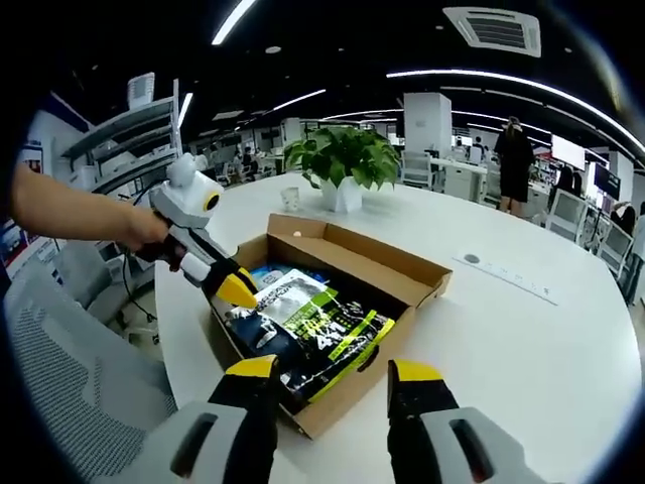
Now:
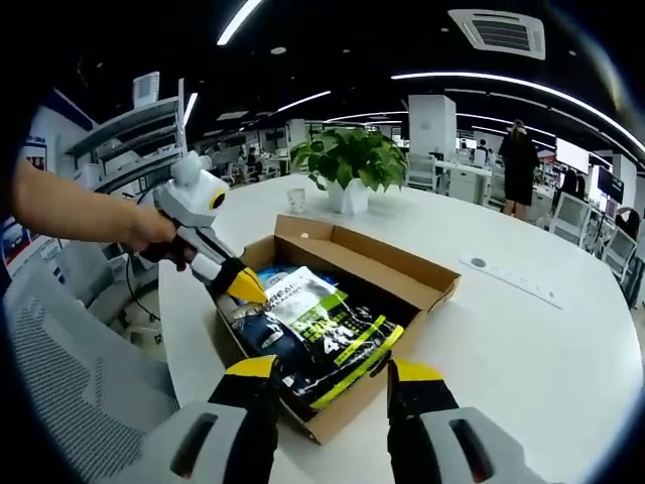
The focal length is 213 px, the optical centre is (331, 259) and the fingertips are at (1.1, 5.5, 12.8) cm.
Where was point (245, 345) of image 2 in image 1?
[239, 345]
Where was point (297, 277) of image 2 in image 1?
[288, 277]
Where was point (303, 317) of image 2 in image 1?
[295, 316]
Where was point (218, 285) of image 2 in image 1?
[208, 286]
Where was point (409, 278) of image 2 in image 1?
[400, 275]
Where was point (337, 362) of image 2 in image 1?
[331, 357]
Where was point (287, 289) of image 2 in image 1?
[278, 289]
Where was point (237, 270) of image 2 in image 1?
[226, 273]
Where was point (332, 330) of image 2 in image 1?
[324, 326]
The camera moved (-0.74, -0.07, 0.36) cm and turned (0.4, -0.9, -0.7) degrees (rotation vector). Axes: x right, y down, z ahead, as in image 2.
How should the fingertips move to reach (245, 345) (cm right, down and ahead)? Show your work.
Match in image 1: (239, 345)
Lens distortion: too large to triangulate
Depth ≈ 20.2 cm
Right of the camera ≈ -9.2 cm
Down from the camera ≈ 9.2 cm
Offset = (right, down, depth) − fingertips = (-9.2, 9.2, 20.2) − (1.1, 5.5, 12.8) = (-10.3, 3.7, 7.4) cm
Between the fingers? no
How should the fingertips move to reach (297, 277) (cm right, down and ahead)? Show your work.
Match in image 1: (288, 277)
Lens distortion: small
Corrected for the turn = (288, 277) rotated by (-0.4, 0.9, 0.7) degrees = (291, 278)
Shift in x = 291 − 297 = -6 px, too small to triangulate
Depth ≈ 28.3 cm
Right of the camera = (x − centre x) × depth / focal length = (297 − 331) × 28.3 / 213 = -4.5 cm
Down from the camera = (y − centre y) × depth / focal length = (277 − 259) × 28.3 / 213 = 2.4 cm
Offset = (right, down, depth) − fingertips = (-4.5, 2.4, 28.3) − (1.1, 5.5, 12.8) = (-5.6, -3.1, 15.5) cm
Between the fingers? no
